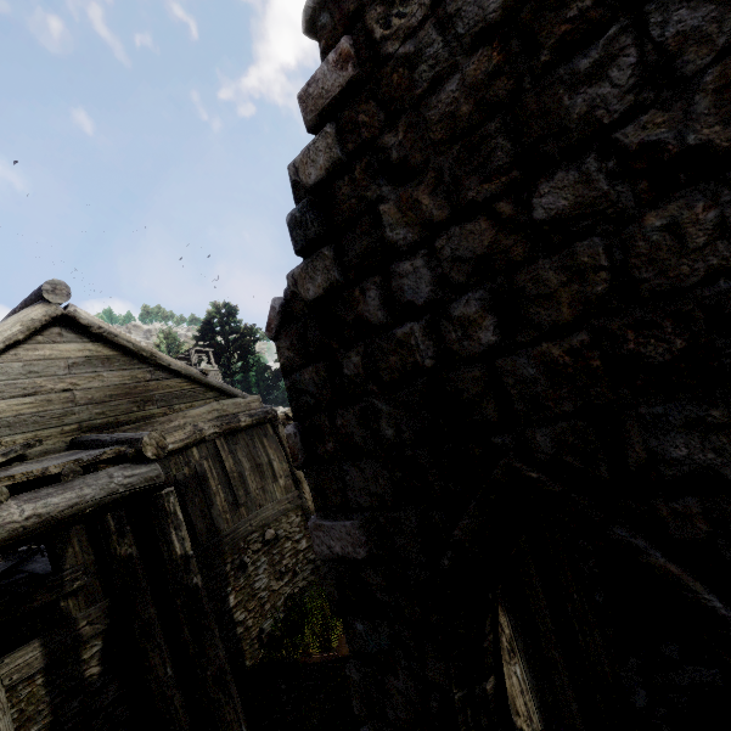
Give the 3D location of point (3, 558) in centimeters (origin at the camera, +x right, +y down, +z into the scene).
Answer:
(-953, 509, 1011)

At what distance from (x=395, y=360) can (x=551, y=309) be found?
41.4 inches

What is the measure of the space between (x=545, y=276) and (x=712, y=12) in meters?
1.13

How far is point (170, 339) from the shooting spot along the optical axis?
2012 inches

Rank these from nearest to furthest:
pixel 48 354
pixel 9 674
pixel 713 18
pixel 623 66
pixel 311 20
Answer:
pixel 713 18
pixel 623 66
pixel 311 20
pixel 9 674
pixel 48 354

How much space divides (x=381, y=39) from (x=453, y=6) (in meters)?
0.54

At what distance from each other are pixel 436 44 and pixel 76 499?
6.02 metres

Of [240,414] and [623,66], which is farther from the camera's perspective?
[240,414]

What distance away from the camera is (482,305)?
7.44 ft

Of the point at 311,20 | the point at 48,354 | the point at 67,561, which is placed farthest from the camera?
the point at 48,354

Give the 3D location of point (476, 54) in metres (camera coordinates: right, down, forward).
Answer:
(0.62, -1.73, 2.20)

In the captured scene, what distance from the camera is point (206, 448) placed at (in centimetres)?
903

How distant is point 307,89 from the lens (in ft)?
9.99

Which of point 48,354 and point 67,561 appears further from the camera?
point 48,354

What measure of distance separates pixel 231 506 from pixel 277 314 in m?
7.12

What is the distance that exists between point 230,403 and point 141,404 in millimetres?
2211

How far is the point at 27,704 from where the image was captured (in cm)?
543

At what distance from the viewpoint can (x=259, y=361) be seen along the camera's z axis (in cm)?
5499

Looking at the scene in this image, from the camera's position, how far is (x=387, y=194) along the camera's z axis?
8.76 feet

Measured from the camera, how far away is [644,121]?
1.73 m

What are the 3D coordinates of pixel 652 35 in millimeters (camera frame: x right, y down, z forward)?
(1225, -1405, 1691)

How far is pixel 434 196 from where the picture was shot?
243 cm

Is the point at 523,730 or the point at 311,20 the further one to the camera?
the point at 311,20
